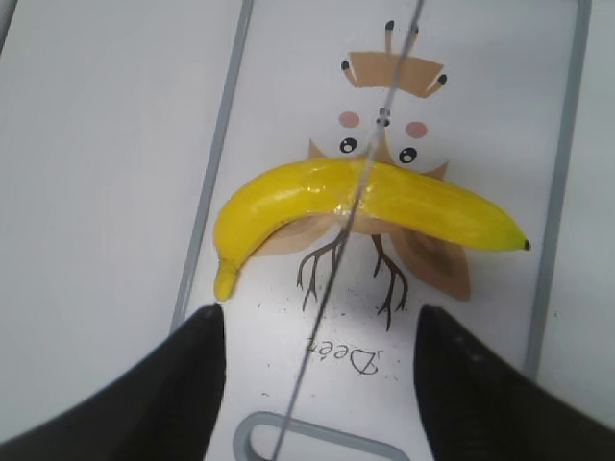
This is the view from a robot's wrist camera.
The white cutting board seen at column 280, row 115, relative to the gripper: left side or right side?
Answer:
left
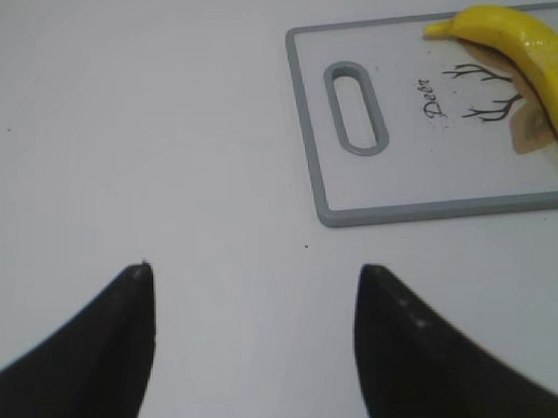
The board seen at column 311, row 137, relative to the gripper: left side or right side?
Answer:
right
